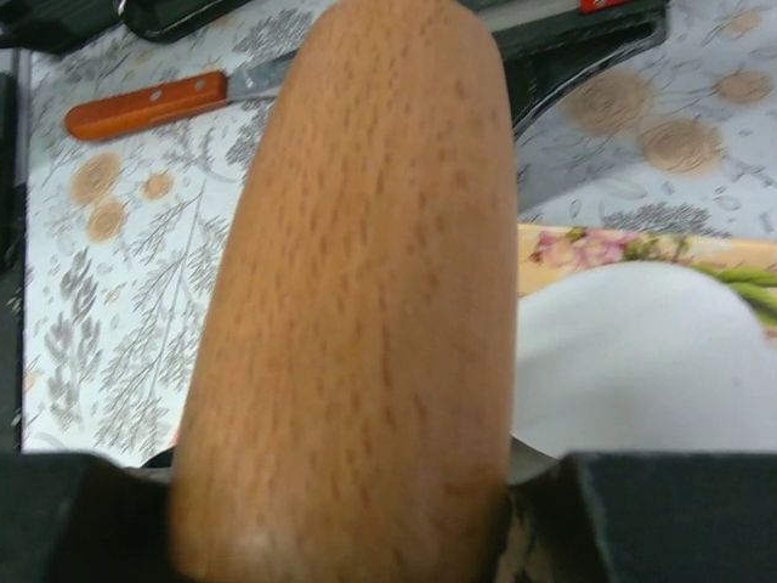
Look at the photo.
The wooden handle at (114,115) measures 2.5 cm across.
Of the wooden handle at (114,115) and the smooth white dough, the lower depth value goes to the smooth white dough.
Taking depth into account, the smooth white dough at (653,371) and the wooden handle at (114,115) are 33.2 cm apart.
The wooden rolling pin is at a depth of 4.4 cm.
